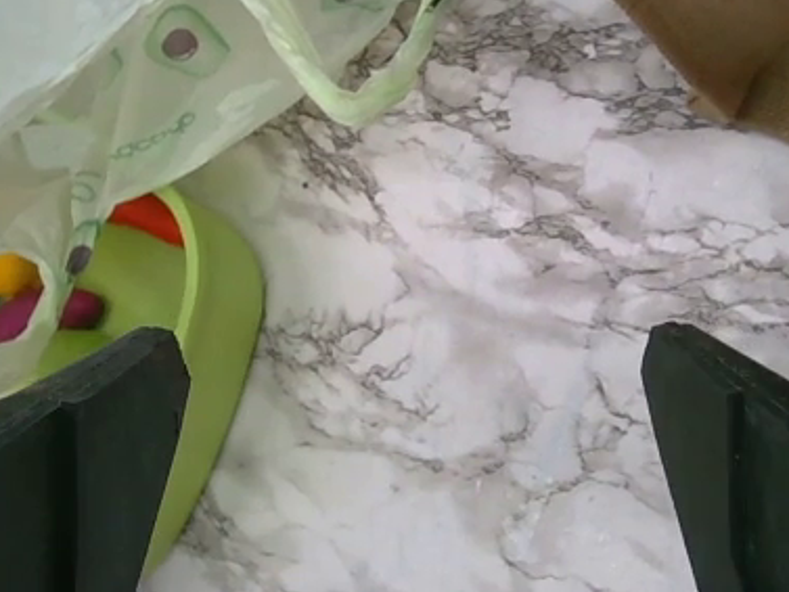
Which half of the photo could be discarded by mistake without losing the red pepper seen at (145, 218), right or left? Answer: right
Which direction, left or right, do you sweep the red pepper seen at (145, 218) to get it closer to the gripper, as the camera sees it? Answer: right
